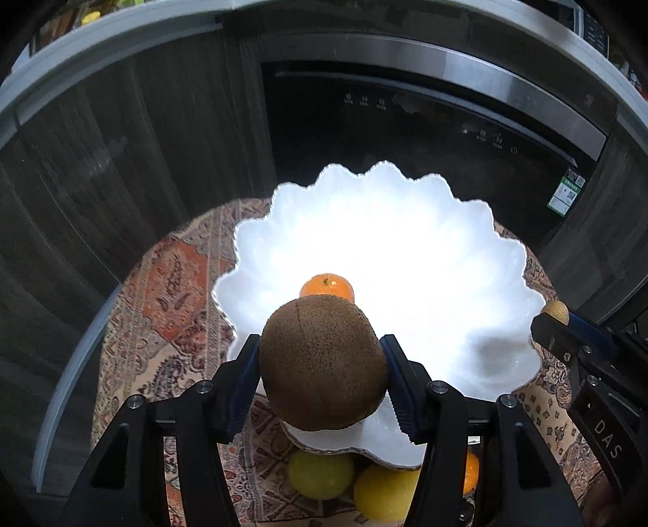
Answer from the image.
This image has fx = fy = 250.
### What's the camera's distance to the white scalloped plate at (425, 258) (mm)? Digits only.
254

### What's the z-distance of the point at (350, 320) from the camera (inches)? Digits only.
3.7

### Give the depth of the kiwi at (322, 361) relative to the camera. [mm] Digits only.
84

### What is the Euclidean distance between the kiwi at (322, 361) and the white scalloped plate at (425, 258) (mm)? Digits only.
210

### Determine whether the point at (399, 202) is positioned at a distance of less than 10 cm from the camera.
No

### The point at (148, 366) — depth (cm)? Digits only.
19.8

